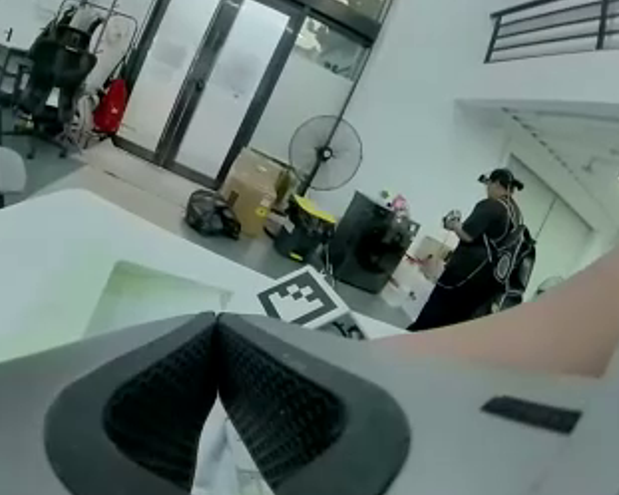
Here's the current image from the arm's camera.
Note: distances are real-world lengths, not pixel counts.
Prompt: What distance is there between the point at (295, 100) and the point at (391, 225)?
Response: I'd say 172.8 cm.

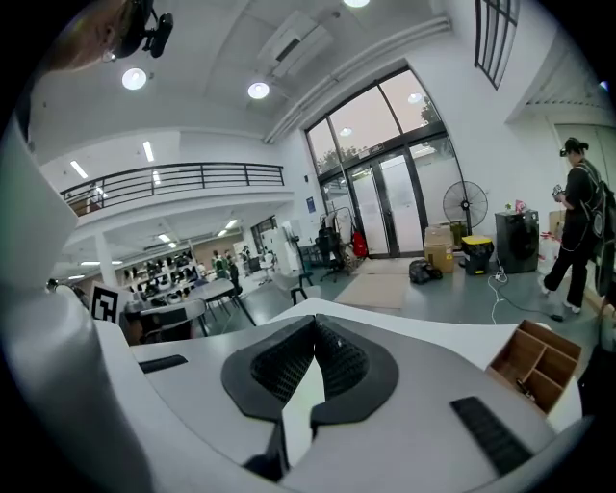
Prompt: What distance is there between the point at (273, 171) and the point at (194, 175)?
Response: I'd say 245.7 cm.

